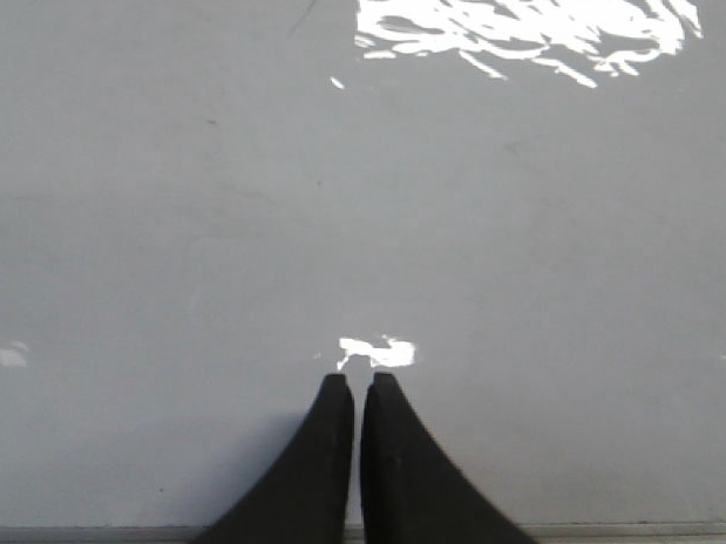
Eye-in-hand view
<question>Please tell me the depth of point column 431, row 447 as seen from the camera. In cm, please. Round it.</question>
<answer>8 centimetres</answer>
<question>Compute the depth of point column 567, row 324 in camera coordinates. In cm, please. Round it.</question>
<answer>16 centimetres</answer>
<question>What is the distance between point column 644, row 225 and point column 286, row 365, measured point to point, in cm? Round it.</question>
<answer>10 centimetres</answer>
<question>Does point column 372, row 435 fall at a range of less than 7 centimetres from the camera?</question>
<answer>no</answer>
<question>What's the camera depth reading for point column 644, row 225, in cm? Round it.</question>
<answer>16 centimetres</answer>
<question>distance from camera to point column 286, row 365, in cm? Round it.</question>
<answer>15 centimetres</answer>
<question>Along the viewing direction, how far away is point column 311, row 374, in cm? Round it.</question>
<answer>15 centimetres</answer>
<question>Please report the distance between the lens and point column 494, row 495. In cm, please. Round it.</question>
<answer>15 centimetres</answer>
